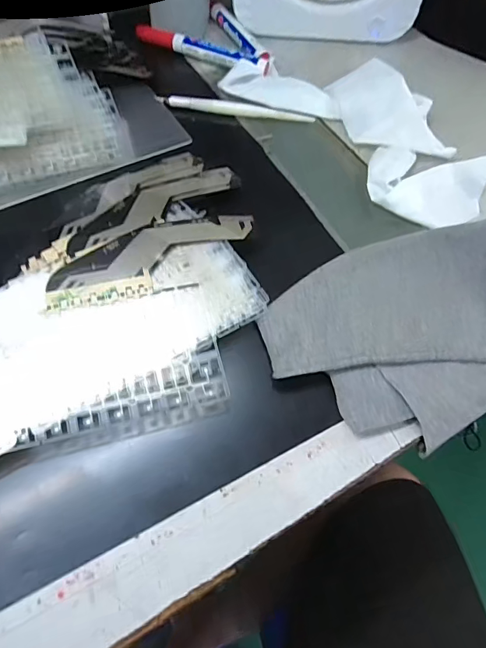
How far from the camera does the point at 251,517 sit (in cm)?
23.8

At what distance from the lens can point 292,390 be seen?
276 mm

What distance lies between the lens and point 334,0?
0.448m

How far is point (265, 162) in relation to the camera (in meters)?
0.374

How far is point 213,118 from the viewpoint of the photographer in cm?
40.2

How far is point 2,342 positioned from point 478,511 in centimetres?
116.7

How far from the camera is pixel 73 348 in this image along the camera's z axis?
25.3 cm

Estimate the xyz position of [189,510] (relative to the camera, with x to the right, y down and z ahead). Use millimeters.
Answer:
(-29, 101, 238)

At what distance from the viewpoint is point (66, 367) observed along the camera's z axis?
0.248 metres

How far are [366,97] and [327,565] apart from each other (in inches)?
21.48

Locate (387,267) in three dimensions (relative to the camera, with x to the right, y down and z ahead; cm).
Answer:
(10.0, -3.9, 30.5)

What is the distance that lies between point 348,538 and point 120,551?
0.437m

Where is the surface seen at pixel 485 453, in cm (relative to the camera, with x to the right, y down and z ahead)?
(59.9, 31.9, 108.6)

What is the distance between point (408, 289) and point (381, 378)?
0.070 meters

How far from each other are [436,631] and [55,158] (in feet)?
2.021

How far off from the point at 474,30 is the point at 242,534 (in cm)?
56.1

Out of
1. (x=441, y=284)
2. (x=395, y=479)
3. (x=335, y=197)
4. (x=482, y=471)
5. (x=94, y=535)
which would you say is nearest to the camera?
(x=94, y=535)

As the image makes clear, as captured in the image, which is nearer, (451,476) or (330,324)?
(330,324)

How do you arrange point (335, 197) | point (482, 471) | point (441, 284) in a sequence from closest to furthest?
point (441, 284) < point (335, 197) < point (482, 471)

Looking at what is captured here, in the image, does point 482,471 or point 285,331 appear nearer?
point 285,331

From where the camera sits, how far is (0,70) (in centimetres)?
32.0

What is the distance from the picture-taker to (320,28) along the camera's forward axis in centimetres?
46.5

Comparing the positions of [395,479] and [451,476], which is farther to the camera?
[451,476]
